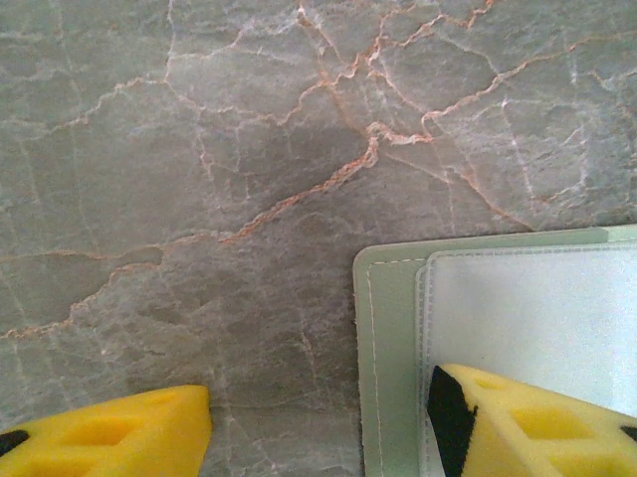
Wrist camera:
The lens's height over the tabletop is 9 centimetres.
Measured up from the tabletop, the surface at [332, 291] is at 0 centimetres.
